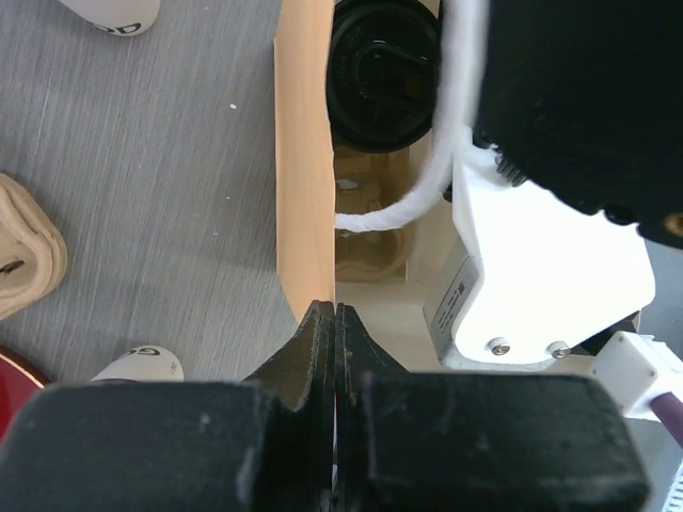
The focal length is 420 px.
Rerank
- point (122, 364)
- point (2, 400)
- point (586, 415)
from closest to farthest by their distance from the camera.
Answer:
point (586, 415) < point (122, 364) < point (2, 400)

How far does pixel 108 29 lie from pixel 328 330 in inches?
13.28

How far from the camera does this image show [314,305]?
13.7 centimetres

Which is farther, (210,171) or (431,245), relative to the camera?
(431,245)

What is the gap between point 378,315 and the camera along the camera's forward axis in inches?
16.40

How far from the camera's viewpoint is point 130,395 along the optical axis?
33 millimetres

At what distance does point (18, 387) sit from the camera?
352 millimetres

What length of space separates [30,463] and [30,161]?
1.323 feet

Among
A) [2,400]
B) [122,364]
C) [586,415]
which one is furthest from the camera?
[2,400]

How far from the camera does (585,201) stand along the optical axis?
64 mm

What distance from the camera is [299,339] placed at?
0.105m

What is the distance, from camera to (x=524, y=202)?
0.118 meters

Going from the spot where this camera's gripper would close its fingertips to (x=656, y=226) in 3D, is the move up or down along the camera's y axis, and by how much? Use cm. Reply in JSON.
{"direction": "up", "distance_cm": 2.3}

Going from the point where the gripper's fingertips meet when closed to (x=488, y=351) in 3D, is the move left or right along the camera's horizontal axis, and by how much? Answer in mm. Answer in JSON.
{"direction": "right", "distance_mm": 46}

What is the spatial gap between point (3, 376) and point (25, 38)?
0.905 ft

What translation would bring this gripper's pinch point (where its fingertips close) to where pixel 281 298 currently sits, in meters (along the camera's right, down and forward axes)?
(-0.056, 0.020, 0.256)

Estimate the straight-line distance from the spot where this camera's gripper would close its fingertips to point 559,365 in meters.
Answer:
0.076

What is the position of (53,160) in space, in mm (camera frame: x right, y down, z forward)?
(-241, -82, 347)

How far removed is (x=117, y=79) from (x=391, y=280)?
11.70 inches

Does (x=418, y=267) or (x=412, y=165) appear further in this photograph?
(x=418, y=267)

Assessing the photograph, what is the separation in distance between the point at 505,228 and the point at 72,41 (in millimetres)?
384

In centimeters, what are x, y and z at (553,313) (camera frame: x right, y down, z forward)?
(5.8, 1.5, 11.4)

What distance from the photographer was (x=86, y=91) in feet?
1.127

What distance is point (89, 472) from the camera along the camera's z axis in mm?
30

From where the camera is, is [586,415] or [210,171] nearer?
[586,415]

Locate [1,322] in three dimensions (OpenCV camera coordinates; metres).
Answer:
(-0.294, 0.056, 0.357)

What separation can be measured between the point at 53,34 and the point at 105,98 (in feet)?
0.191
